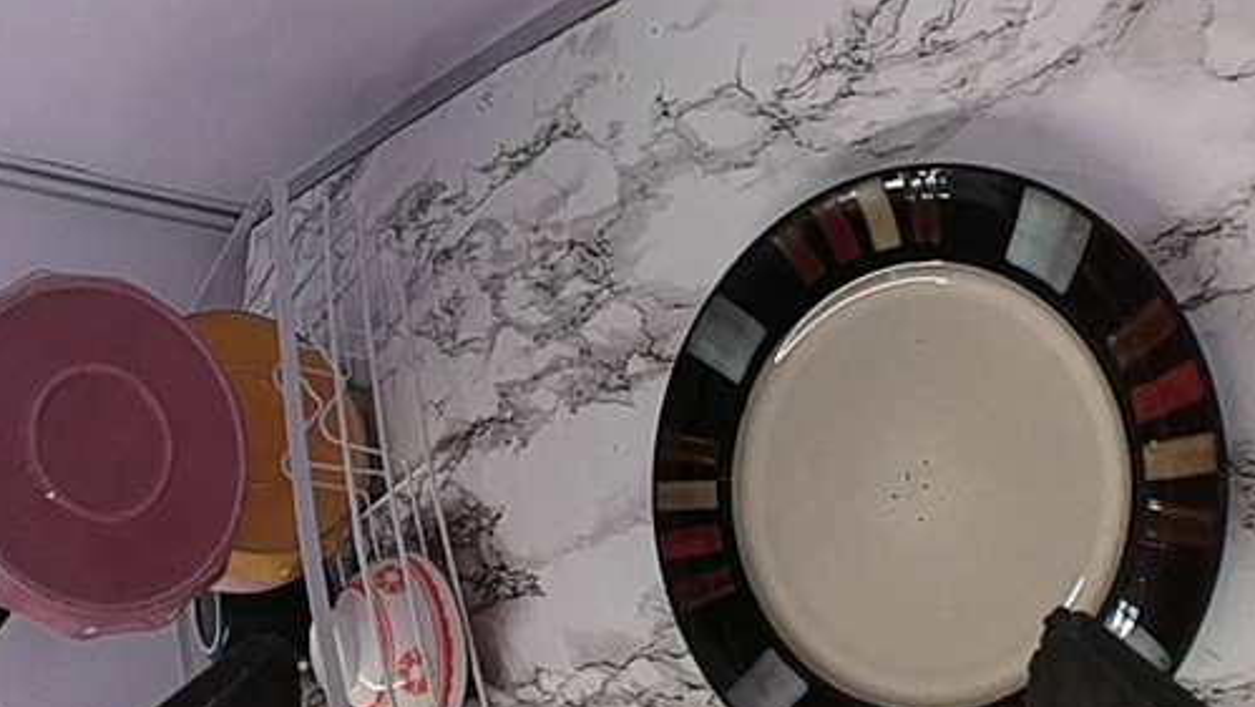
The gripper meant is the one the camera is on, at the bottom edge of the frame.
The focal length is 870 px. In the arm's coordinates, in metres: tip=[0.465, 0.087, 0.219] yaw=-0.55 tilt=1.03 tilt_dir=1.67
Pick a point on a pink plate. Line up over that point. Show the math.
Pink plate: pixel (79, 421)
Spot straight below the gripper: (1114, 551)
Error right in the picture: about -0.372 m
Error up in the picture: about 0.044 m
Picture right, in the arm's axes = (cos(yaw), sin(yaw)) = (cos(-0.55), sin(-0.55)) = (0.853, -0.523)
Picture up, in the arm's axes = (-sin(yaw), cos(yaw)) = (0.523, 0.853)
Move = error right * picture right + error up * picture up = -0.372 * (0.853, -0.523) + 0.044 * (0.523, 0.853) = (-0.294, 0.232) m
Target = tip + move = (0.465, 0.087) + (-0.294, 0.232) = (0.171, 0.319) m
Distance to move = sqrt((-0.294)^2 + 0.232^2) = 0.375 m
Already lined up (within 0.02 m)? 0.375 >= 0.02, so no
